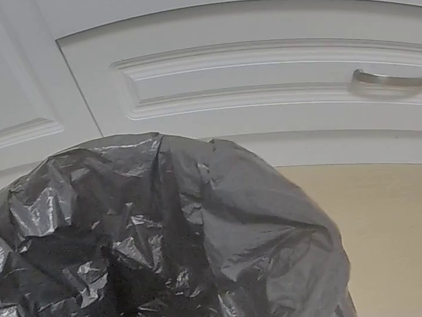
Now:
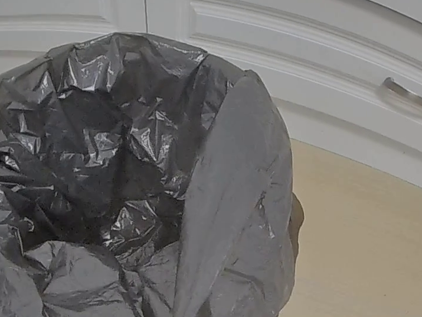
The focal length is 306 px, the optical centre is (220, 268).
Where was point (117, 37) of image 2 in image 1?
[54, 161]
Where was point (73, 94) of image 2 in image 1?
[34, 243]
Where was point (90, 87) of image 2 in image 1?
[48, 230]
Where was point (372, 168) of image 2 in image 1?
[369, 165]
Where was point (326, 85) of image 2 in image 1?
[294, 102]
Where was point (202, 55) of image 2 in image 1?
[155, 141]
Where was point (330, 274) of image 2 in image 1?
[372, 297]
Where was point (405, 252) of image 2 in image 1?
out of view
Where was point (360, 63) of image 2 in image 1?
[321, 66]
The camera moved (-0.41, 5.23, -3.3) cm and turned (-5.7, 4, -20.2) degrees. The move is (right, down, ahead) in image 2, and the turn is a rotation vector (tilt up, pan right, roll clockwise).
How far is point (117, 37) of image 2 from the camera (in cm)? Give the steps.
In image 1: (54, 161)
Lens distortion: too large to triangulate
Depth ~ 18.4 cm
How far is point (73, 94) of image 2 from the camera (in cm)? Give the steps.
In image 1: (34, 243)
Lens distortion: too large to triangulate
Depth ~ 18.8 cm
